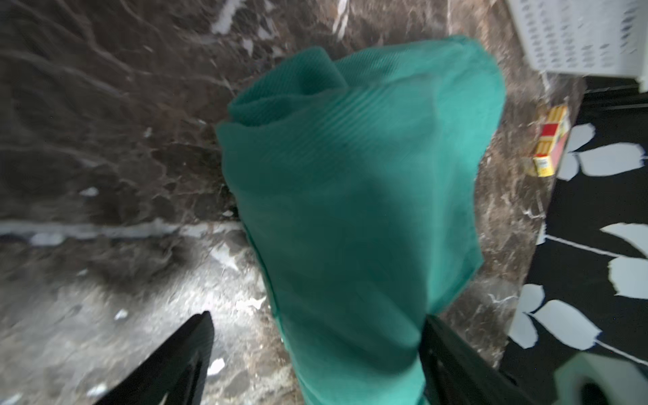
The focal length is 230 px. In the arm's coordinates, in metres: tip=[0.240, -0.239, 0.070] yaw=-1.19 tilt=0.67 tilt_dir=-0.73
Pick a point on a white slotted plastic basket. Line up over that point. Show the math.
White slotted plastic basket: pixel (579, 37)
Where the gripper would land: (267, 270)
Error right in the picture ≈ 0.304 m
Error up in the picture ≈ 0.169 m
Picture right, in the arm's axes = (cos(yaw), sin(yaw)) = (cos(-1.19), sin(-1.19)) = (0.372, -0.928)
Picture up, in the arm's axes = (-sin(yaw), cos(yaw)) = (0.928, 0.372)
Move = error right · picture right + error up · picture up = 0.304 · (0.372, -0.928) + 0.169 · (0.928, 0.372) = (0.270, -0.219) m
Target = tip + move = (0.240, -0.239) + (0.270, -0.219) = (0.510, -0.458) m
Length of the move = √(0.270² + (-0.219)²) = 0.348 m
Lined up before moving (within 0.02 m)? 0.348 ≥ 0.02, so no
